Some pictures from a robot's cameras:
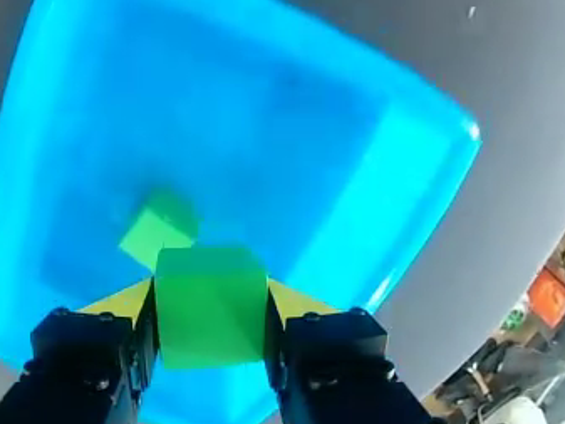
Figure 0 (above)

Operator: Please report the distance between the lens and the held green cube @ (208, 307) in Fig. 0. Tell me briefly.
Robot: It's about 9.5 cm away.
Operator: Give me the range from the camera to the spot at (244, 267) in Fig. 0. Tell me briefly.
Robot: 10.2 cm.
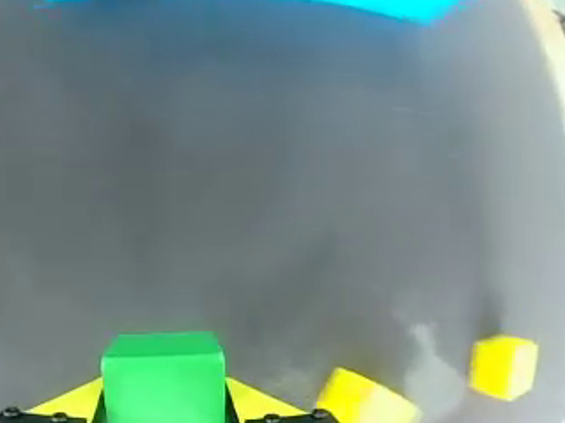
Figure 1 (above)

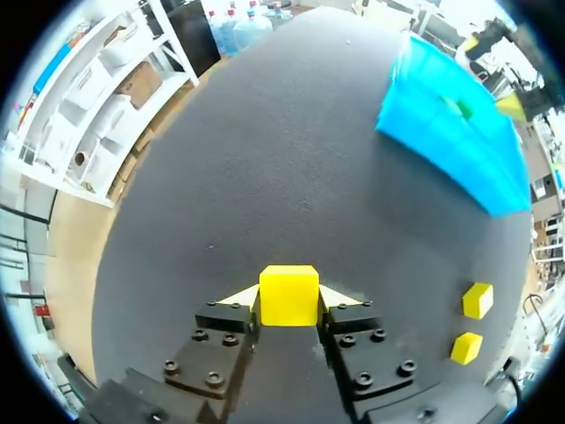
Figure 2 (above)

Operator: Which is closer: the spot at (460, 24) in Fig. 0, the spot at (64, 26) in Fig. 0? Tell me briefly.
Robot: I'd say the spot at (64, 26) in Fig. 0.
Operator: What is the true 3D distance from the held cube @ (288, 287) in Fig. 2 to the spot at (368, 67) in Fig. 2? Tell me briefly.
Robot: It's about 29.4 cm.
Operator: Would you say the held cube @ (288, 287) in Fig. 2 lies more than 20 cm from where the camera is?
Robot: no
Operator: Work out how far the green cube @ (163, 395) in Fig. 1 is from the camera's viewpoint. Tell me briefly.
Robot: The camera is 8.4 cm from the green cube @ (163, 395) in Fig. 1.
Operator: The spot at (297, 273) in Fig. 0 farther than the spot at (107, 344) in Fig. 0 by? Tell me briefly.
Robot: by 14.6 cm
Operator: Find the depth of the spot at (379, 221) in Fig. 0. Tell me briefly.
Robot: The camera is 16.1 cm from the spot at (379, 221) in Fig. 0.
